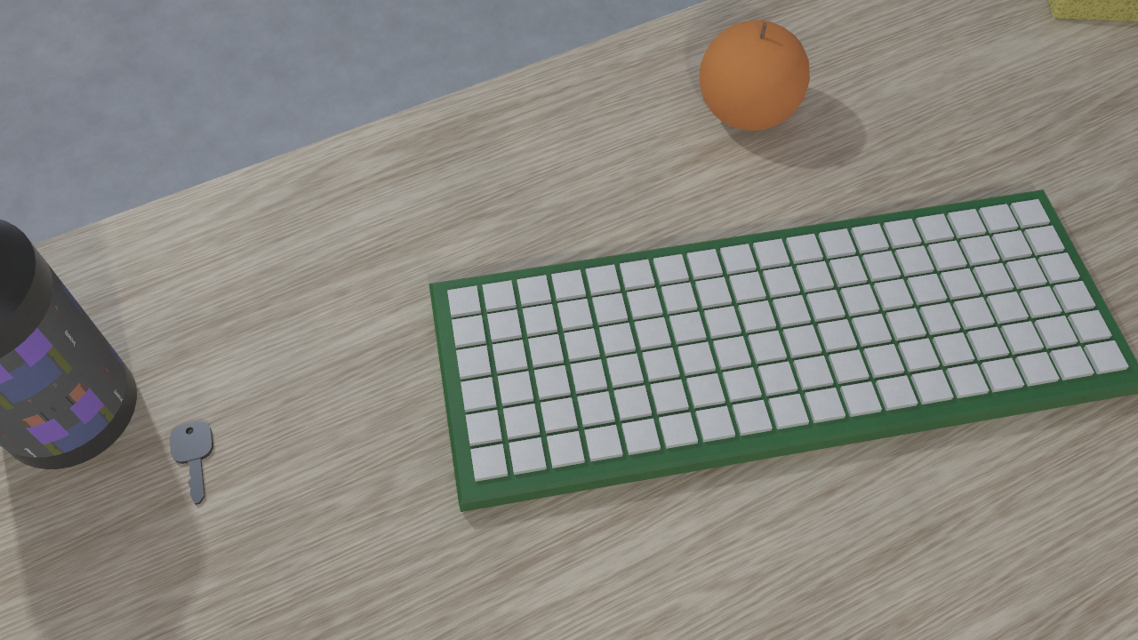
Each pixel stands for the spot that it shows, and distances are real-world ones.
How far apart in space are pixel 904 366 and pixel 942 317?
0.122 feet

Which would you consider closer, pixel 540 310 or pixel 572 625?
pixel 572 625

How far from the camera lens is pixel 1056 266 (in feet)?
1.821

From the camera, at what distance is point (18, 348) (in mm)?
433

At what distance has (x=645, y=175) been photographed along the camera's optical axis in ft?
2.005

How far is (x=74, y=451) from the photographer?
0.503m

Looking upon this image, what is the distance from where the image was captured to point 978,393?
0.516 m

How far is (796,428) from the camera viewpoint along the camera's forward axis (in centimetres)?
50.8

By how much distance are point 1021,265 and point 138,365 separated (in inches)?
18.93

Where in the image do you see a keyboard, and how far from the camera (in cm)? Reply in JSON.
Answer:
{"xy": [768, 347], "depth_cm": 52.9}

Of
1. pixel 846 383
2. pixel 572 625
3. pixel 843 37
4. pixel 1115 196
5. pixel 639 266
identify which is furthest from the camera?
pixel 843 37

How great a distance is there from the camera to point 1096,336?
532 millimetres

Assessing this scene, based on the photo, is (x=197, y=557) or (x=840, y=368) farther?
(x=840, y=368)

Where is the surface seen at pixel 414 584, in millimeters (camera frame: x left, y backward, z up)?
(73, -481, -125)

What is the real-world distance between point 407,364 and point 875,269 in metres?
0.259

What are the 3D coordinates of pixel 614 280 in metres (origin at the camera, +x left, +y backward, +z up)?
(-0.025, -0.551, 0.021)

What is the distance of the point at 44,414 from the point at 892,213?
452 mm

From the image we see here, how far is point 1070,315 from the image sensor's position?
53.9 centimetres
